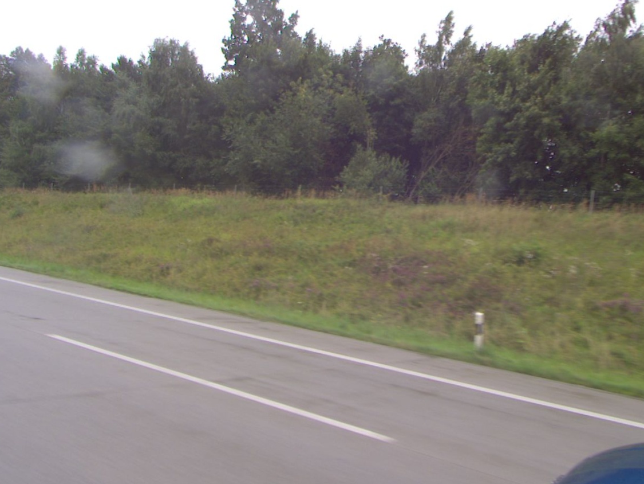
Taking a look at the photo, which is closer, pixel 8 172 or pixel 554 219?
pixel 554 219

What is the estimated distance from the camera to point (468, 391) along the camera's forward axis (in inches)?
329

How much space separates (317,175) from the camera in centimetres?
5005

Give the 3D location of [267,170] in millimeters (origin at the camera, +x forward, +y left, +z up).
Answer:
(42377, 3828, 5016)

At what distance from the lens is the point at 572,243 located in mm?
20335

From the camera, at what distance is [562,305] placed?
51.2 feet

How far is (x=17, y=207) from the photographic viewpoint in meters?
40.8

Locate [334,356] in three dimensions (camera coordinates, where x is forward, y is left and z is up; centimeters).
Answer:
(1017, -24, -199)

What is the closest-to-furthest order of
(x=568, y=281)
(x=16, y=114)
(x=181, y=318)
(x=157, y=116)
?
(x=181, y=318), (x=568, y=281), (x=157, y=116), (x=16, y=114)

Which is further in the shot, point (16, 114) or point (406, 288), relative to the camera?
point (16, 114)

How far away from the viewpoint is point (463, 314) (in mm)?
16545

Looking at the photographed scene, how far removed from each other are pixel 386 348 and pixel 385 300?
6293 mm

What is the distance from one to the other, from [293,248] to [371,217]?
4.60 metres

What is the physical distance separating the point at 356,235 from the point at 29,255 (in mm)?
17261

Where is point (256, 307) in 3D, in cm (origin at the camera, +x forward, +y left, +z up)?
(1695, 191, -186)

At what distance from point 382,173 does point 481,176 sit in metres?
8.31

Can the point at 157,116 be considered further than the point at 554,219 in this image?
Yes

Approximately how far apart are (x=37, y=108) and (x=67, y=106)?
2698 millimetres

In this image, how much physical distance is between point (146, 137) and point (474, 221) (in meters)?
35.9

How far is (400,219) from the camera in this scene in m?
26.1

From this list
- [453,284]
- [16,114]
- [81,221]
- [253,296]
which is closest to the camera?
[453,284]

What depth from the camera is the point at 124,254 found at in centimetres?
2810

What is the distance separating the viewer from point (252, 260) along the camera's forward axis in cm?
2339
